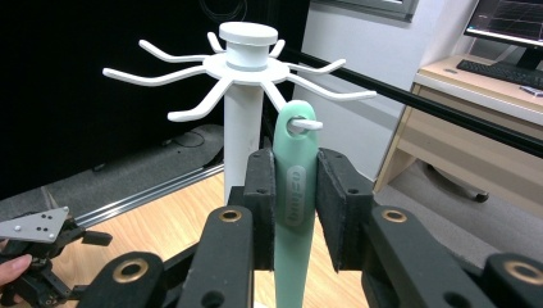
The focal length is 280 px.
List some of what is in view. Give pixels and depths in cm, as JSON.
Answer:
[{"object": "desk", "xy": [475, 159], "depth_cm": 125.3}]

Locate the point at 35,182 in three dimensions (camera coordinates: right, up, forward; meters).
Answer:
(-1.043, -0.129, 1.221)

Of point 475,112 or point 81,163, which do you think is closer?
point 475,112

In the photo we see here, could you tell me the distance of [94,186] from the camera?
1432 millimetres

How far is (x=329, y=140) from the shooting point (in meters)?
1.756

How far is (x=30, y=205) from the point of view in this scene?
129.1 cm

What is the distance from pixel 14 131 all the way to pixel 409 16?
167.6cm

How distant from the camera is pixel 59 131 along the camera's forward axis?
1.191 meters

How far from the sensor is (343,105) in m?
1.593

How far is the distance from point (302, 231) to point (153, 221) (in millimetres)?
526

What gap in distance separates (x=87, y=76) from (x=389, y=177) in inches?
66.40

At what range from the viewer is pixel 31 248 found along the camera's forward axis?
35.6 centimetres

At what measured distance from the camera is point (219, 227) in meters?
0.065

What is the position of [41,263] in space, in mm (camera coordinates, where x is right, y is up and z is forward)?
(-304, -146, 366)

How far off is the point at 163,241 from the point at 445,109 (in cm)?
94.8

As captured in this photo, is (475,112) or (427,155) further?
(427,155)

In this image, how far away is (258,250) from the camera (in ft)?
0.263
